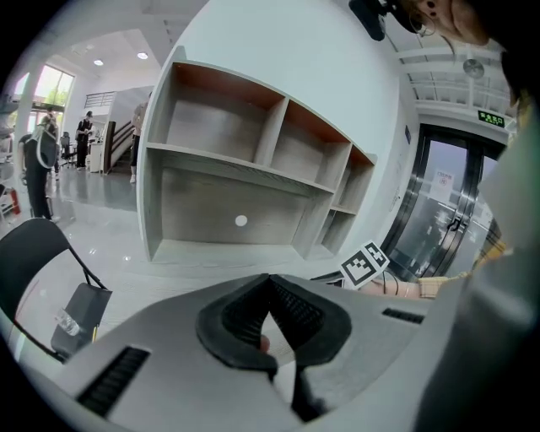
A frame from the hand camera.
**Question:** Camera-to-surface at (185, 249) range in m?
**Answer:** ~0.412 meters

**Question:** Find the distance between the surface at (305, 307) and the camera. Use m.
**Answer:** ~0.062 meters

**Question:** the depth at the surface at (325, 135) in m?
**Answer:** ~0.449 meters

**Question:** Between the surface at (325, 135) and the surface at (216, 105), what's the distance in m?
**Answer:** ~0.422 meters

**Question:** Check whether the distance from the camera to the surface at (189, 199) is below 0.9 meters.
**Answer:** Yes

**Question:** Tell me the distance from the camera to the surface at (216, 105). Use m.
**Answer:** ~0.317 meters

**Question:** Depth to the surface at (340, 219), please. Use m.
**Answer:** ~0.703 meters

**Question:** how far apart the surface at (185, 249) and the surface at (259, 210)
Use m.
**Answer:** ~0.329 meters

